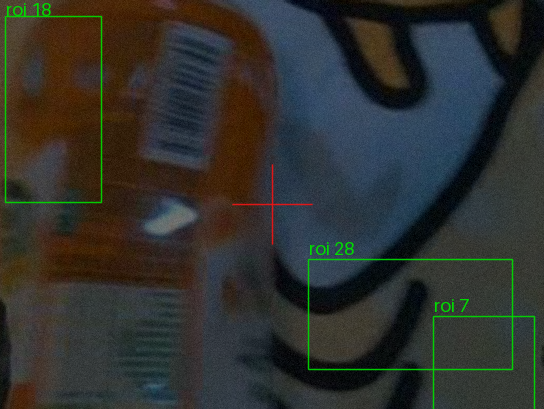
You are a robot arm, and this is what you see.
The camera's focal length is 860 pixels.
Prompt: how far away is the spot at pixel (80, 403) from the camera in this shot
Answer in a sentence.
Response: It's about 14.9cm away.

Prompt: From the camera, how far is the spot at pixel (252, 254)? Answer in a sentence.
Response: It's 18.0cm away.

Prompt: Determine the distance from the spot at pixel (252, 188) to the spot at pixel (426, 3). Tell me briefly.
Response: Around 7.6cm, point to point.

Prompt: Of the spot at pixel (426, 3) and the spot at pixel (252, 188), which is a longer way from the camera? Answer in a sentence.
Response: The spot at pixel (426, 3), it's more distant.

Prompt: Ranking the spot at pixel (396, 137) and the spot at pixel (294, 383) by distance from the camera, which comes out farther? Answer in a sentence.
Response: The spot at pixel (396, 137) lies farther out.

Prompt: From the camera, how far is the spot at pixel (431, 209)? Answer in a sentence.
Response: It's roughly 20.0cm from the lens.

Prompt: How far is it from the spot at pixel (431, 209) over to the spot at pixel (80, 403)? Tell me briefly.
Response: Roughly 9.4cm.

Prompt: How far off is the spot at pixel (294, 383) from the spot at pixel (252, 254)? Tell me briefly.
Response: Approximately 2.8cm.

